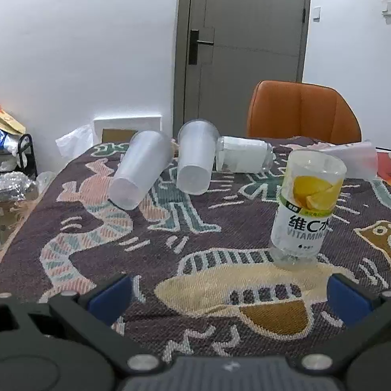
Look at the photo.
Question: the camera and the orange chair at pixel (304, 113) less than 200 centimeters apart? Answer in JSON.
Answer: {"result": true}

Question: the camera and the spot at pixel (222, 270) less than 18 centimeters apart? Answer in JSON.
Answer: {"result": false}

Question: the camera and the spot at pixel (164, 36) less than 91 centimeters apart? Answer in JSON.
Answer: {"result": false}

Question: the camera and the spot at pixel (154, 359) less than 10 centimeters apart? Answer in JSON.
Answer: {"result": true}

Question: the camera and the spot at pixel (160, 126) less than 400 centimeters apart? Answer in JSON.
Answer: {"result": true}

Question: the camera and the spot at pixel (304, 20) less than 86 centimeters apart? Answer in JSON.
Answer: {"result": false}

